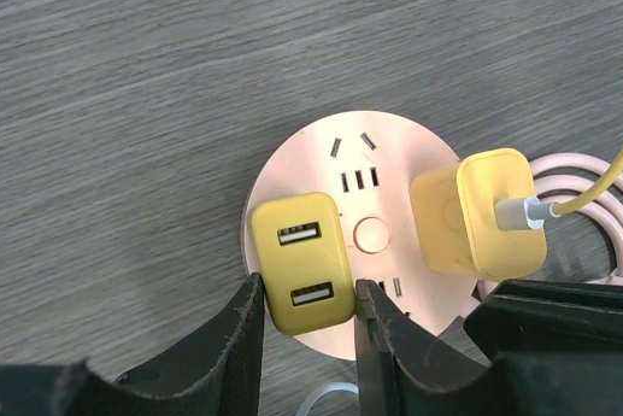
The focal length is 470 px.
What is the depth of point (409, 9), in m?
0.223
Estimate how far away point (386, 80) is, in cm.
22.0
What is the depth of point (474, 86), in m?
0.229
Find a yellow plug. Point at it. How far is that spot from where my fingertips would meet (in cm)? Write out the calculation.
Where the fingertips would meet: pixel (314, 288), depth ≈ 14.9 cm
Yellow plug: pixel (295, 230), depth ≈ 13.6 cm
Ahead = object depth − fingertip depth = 13.6 − 14.9 = -1.3 cm
Right of the fingertips ≈ -0.5 cm
Down from the fingertips ≈ -1.8 cm
Total distance = √(ahead² + right² + down²) = √((-1.3)² + (-0.5)² + (-1.8)²) = 2.3 cm
